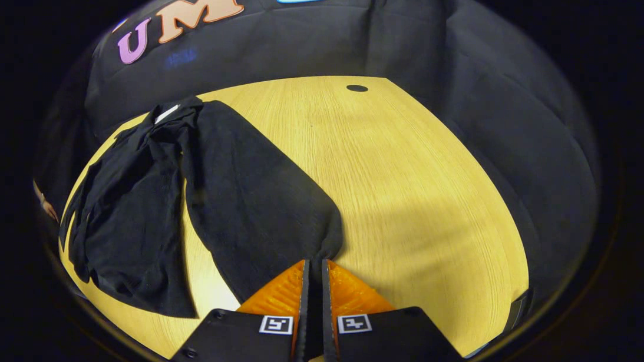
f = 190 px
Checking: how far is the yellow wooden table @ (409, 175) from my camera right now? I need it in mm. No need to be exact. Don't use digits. two hundred eleven millimetres
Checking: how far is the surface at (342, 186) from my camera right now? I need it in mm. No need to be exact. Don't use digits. two hundred two millimetres
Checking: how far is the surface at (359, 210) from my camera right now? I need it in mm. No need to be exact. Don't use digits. one hundred eighty millimetres
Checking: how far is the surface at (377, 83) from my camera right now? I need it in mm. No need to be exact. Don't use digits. four hundred seventy millimetres
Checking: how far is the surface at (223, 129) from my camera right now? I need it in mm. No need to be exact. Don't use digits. two hundred seventy-five millimetres
